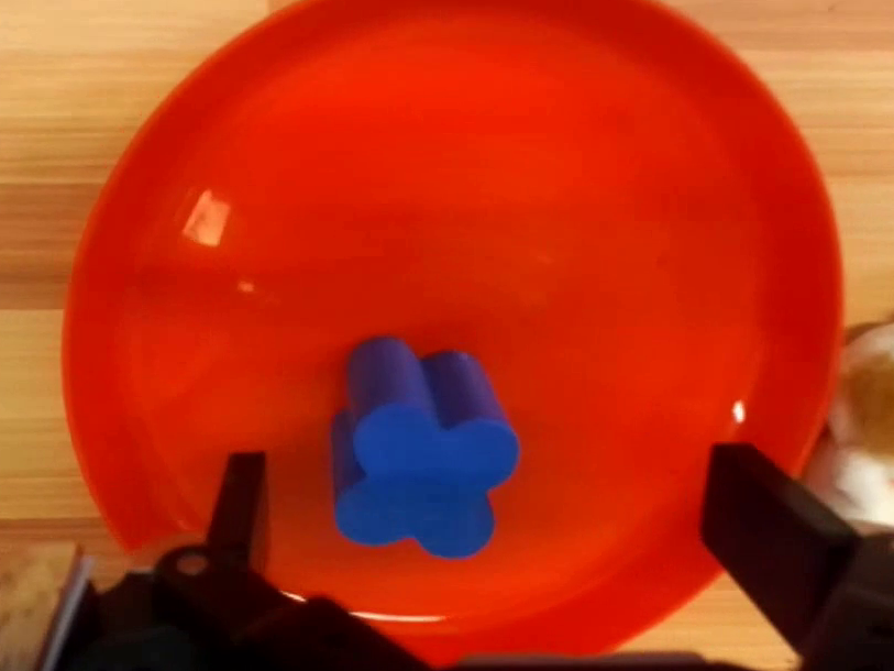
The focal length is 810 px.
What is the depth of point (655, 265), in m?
0.216
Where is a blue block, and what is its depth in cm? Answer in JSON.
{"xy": [425, 448], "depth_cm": 19.5}
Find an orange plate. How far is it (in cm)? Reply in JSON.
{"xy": [484, 213], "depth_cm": 21.0}
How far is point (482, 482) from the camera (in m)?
0.200
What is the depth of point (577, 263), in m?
0.216
